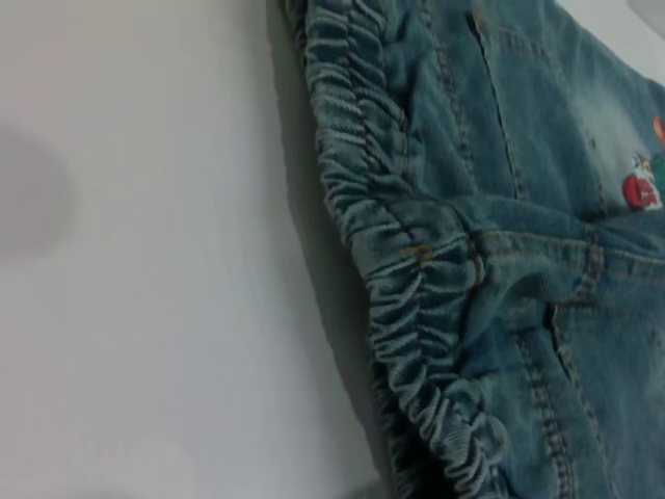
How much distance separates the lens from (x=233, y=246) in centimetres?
20.4

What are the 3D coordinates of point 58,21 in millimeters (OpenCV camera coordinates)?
(-77, -66, 183)

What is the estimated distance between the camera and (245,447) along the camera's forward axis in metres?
0.186

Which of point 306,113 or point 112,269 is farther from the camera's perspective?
point 306,113

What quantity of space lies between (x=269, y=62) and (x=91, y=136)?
0.280 ft

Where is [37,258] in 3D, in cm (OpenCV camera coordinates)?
(-7.3, 0.2, 16.1)

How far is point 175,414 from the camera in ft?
0.567

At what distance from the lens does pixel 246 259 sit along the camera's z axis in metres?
0.206

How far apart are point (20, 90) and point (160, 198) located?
0.046m

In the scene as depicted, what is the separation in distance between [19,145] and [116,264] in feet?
0.129

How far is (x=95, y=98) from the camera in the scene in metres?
0.185

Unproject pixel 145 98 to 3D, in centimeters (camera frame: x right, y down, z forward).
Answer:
(-5.6, -4.7, 19.7)

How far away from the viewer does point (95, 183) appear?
0.581ft

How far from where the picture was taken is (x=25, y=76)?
0.172m

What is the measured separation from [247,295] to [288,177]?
5.1cm

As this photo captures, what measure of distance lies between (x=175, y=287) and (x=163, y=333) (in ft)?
0.047

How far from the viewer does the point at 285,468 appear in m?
0.193

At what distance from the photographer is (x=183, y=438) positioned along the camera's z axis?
173 mm

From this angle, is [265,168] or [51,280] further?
[265,168]

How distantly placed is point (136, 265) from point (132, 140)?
0.128ft
